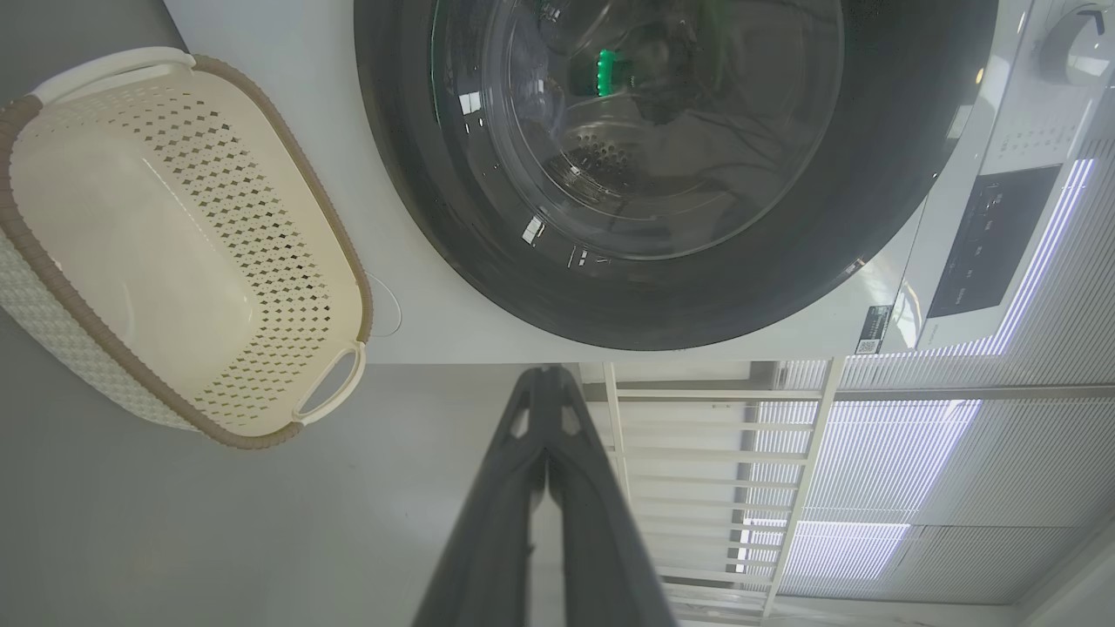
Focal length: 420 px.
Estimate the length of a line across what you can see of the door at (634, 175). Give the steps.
Physical size ≈ 43.9 cm
Edges: (389, 175), (940, 175)
Apparent size = 940 − 389 = 551 px
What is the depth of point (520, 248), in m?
0.40
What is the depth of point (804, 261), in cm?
36.0
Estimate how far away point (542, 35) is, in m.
0.36
